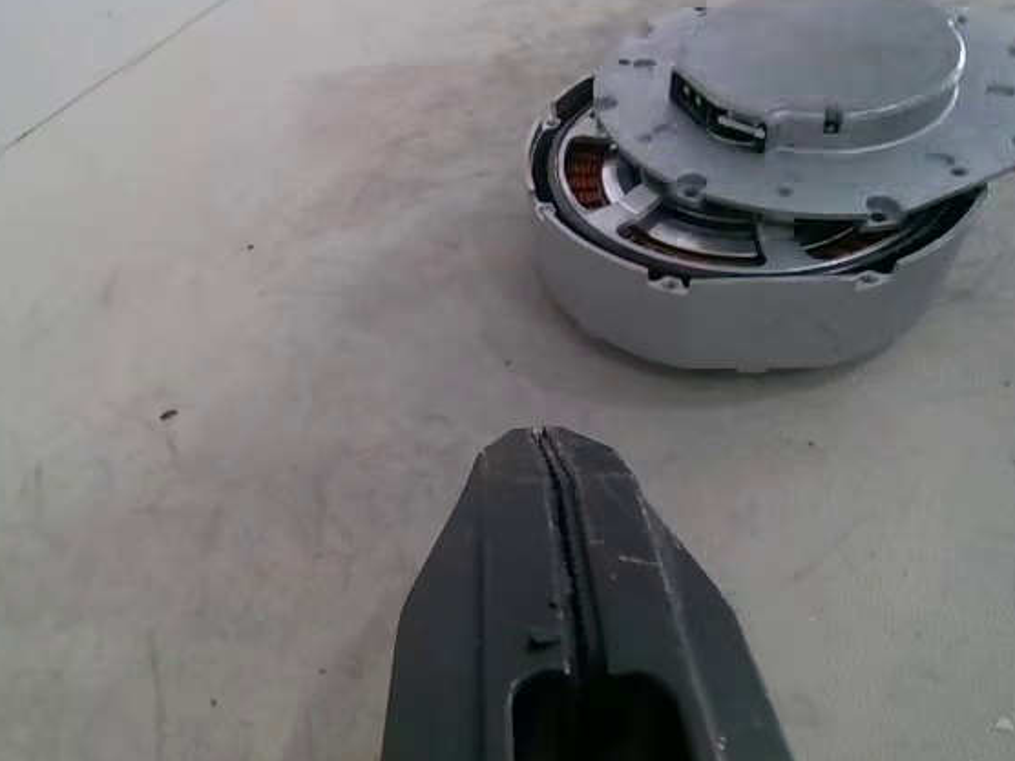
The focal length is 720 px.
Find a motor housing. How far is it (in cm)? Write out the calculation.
Pixel: (747, 303)
Endpoints: (526, 178), (997, 178)
Apparent size = 997 - 526 = 471 px
Physical size ~ 8.1 cm
Depth = focal length * physical size / apparent size = 720 * 8.1 / 471 = 12.4 cm
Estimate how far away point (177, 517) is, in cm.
13.7
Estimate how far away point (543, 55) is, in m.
0.233
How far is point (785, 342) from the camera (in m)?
0.124
